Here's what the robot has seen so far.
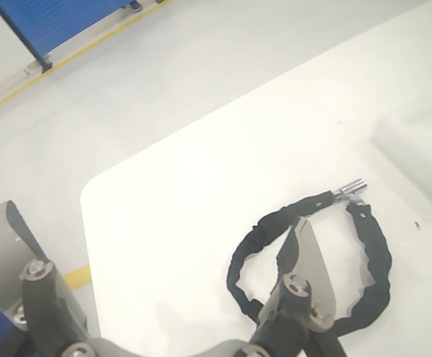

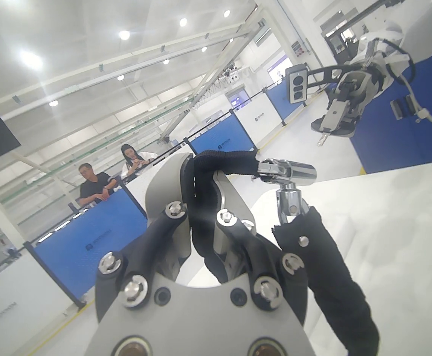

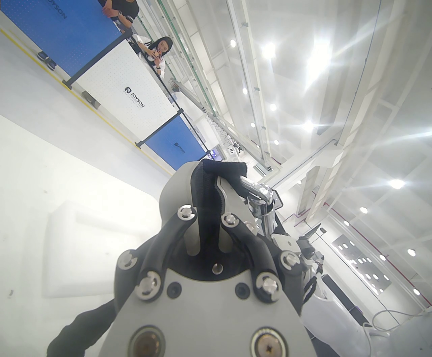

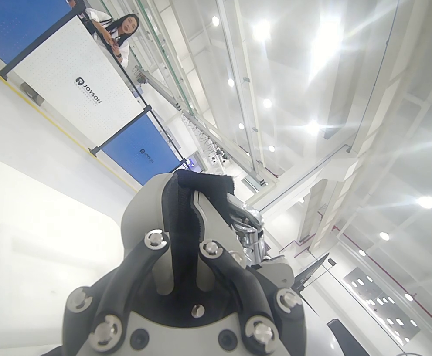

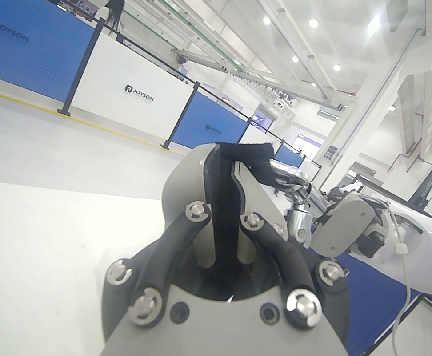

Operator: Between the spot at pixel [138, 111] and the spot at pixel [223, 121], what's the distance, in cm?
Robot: Around 131cm.
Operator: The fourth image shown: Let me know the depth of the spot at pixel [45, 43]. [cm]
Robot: I'd estimate 204cm.
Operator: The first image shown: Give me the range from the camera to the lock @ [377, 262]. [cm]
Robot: It's about 32cm away.
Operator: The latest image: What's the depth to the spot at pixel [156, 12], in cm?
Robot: Around 524cm.
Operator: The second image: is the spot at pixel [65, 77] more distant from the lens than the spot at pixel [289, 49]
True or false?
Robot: false
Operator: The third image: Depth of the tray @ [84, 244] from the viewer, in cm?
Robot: The depth is 31cm.
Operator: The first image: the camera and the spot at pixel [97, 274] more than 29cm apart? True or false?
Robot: true
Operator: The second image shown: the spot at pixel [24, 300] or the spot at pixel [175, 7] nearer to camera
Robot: The spot at pixel [24, 300] is nearer the lens.
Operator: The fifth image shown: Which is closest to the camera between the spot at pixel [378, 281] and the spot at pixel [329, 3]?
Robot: The spot at pixel [378, 281], I think.
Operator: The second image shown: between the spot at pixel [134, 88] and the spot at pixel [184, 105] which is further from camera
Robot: It would be the spot at pixel [184, 105].
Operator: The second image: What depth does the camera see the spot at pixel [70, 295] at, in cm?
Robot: Roughly 232cm from the viewpoint.
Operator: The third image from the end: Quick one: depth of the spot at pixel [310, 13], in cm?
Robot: Maybe 252cm.
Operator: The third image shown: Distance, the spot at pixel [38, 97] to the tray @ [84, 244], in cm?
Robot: ~212cm
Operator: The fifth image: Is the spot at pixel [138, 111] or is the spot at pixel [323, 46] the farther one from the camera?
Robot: the spot at pixel [323, 46]
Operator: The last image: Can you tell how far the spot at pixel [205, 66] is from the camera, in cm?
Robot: Roughly 623cm.
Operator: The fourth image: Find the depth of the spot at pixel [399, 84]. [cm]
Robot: 318cm, roughly.
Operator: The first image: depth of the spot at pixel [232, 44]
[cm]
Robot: Somewhere near 187cm.
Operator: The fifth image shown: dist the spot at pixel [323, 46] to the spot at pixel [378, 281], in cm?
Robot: Around 521cm, point to point.
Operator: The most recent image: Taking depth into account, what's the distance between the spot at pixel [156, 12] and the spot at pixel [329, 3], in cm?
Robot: My estimate is 419cm.
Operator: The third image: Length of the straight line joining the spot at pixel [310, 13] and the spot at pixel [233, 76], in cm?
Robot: 286cm or so.
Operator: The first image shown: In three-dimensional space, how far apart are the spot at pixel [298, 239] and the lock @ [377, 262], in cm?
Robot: 28cm or so.
